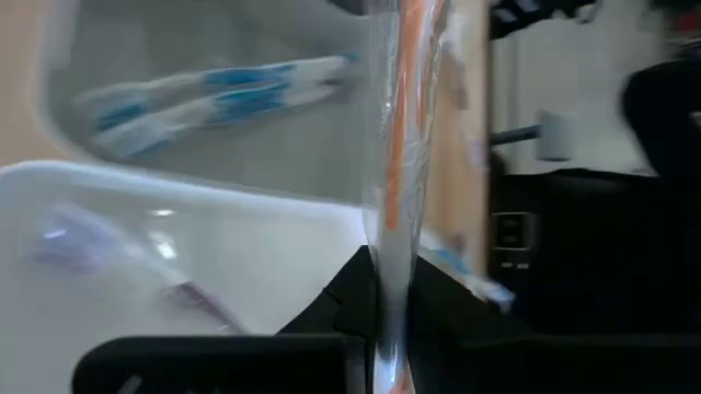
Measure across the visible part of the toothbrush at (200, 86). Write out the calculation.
Physical span ~ 16.8 cm
Opposite edges: (87, 112), (346, 54)
Span in pixels = sqrt((346 - 87)**2 + (112 - 54)**2) = 265 px
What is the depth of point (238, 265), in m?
0.233
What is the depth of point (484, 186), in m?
0.443
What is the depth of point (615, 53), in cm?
244.3
